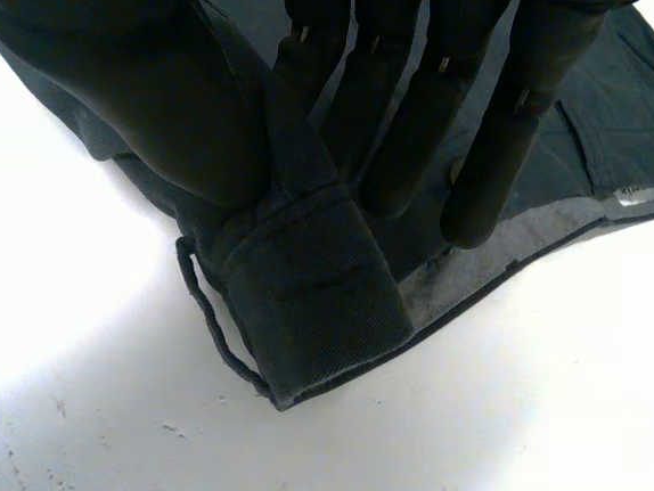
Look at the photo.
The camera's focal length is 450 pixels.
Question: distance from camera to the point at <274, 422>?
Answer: about 13.8 cm

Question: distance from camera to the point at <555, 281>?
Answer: about 19.9 cm

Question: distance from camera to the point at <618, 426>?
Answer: about 18.1 cm

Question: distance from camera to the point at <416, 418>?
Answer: about 15.4 cm

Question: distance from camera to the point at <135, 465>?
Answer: about 12.5 cm

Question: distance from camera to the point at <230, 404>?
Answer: about 13.6 cm

